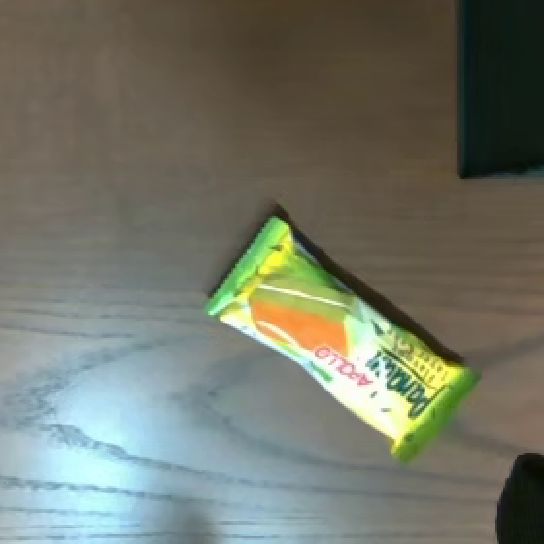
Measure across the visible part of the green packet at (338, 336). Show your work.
Physical size: about 12.7 cm
Opposite edges: (239, 260), (445, 420)
Size in the image = sqrt((445 - 239)^2 + (420 - 260)^2) = 261 px
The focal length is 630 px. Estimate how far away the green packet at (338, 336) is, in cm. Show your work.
Depth = focal length * physical size / size in the image = 630 * 12.7 / 261 = 30.7 cm
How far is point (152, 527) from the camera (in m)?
0.328
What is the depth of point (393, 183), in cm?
31.6
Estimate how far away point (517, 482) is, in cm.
9.0
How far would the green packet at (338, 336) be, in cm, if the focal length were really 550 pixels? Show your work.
Depth = focal length * physical size / size in the image = 550 * 12.7 / 261 = 26.8 cm
